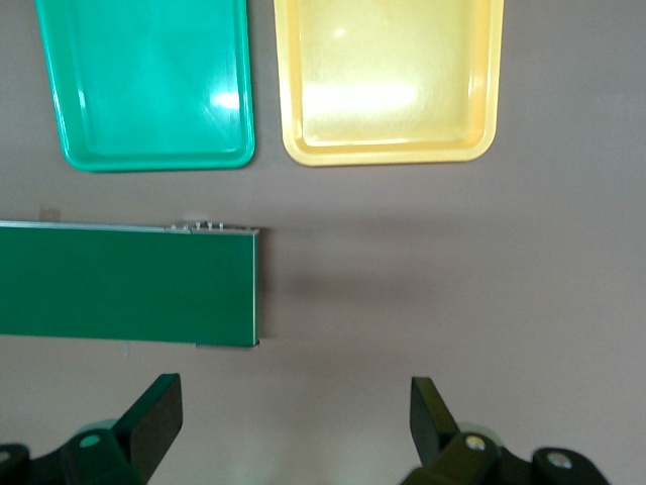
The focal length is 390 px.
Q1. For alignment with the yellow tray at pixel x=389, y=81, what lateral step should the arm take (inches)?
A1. Around 3.7 inches right.

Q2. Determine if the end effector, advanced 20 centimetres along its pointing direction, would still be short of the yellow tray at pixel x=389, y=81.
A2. yes

